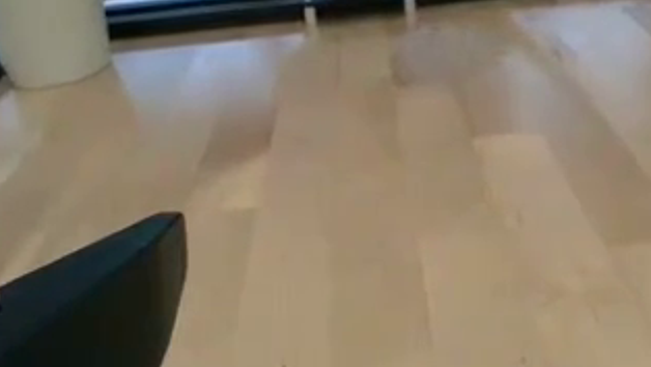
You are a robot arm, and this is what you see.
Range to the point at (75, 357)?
7.7 cm
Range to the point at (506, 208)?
37.5 cm
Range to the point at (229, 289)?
35.5 cm
